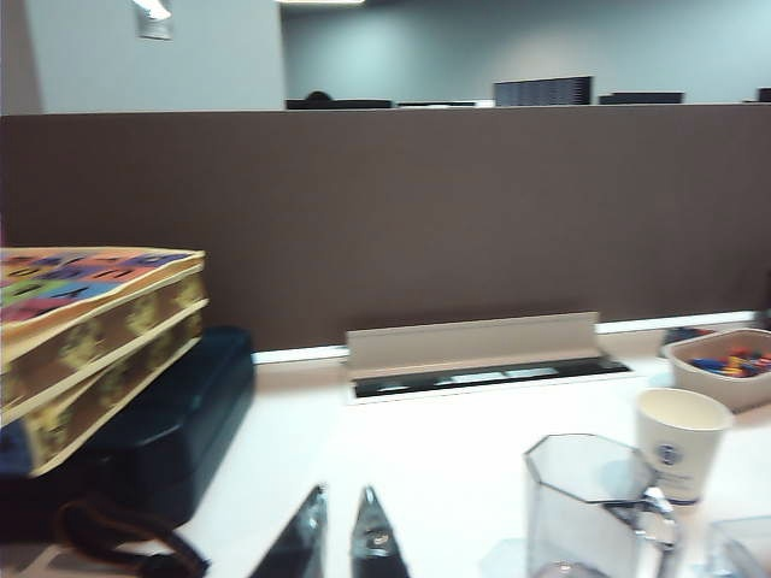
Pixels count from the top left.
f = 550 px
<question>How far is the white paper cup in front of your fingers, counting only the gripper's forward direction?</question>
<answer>26.4 cm</answer>
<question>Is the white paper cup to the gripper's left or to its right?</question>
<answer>Right</answer>
